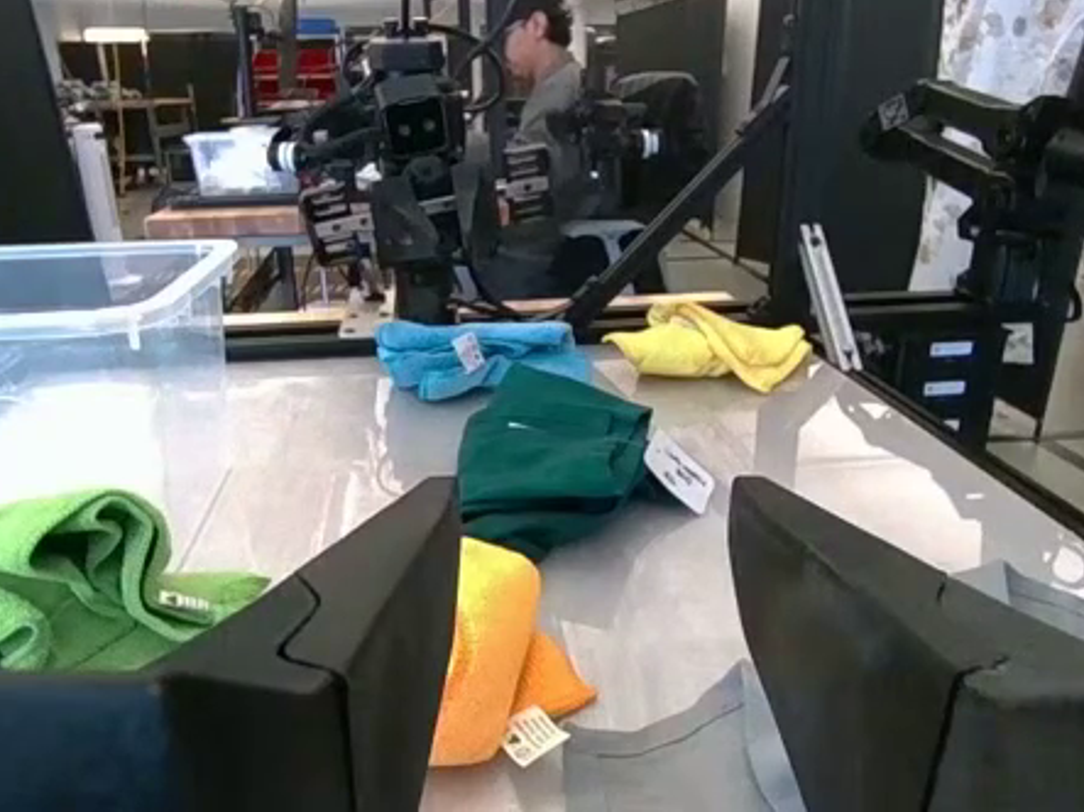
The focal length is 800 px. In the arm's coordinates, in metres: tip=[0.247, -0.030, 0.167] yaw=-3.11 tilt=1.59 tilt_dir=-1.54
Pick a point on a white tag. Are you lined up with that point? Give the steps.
White tag: at (681, 473)
Spot straight below the gripper: below the image
Gap right in the image: about 0.075 m
Gap up in the image: about 0.345 m
Image right, in the arm's axes = (cos(yaw), sin(yaw)) = (cos(-3.11), sin(-3.11)) = (-1.000, -0.032)
Image up, in the arm's axes = (-sin(yaw), cos(yaw)) = (0.032, -1.000)
Move = gap right * image right + gap up * image up = 0.075 * (-1.000, -0.032) + 0.345 * (0.032, -1.000) = (-0.064, -0.347) m
Target = tip + move = (0.247, -0.030) + (-0.064, -0.347) = (0.183, -0.377) m
Length of the move = sqrt((-0.064)^2 + (-0.347)^2) = 0.353 m
Lined up (within 0.02 m)? 0.353 >= 0.02, so no
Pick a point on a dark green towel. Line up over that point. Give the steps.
Dark green towel: at (556, 436)
Spot straight below the gripper: below the image
Gap right in the image: about -0.001 m
Gap up in the image: about 0.355 m
Image right, in the arm's axes = (cos(yaw), sin(yaw)) = (cos(-3.11), sin(-3.11)) = (-1.000, -0.032)
Image up, in the arm's axes = (-sin(yaw), cos(yaw)) = (0.032, -1.000)
Move = gap right * image right + gap up * image up = -0.001 * (-1.000, -0.032) + 0.355 * (0.032, -1.000) = (0.012, -0.355) m
Target = tip + move = (0.247, -0.030) + (0.012, -0.355) = (0.259, -0.385) m
Length of the move = sqrt(0.012^2 + (-0.355)^2) = 0.355 m
Already lined up (within 0.02 m)? 0.355 >= 0.02, so no
